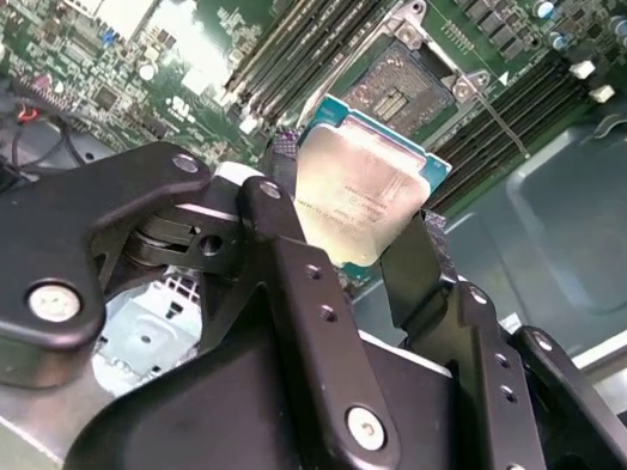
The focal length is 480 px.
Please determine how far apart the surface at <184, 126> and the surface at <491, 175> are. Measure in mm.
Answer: 199 millimeters or so.
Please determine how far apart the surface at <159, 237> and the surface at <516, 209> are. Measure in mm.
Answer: 243 millimeters or so.
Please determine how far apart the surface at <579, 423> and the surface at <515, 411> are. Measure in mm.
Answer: 23 millimeters or so.
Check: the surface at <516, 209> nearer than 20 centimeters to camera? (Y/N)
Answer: N
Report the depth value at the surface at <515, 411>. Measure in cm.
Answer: 8.2 centimeters or so.
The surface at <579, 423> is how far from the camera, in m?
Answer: About 0.094 meters.
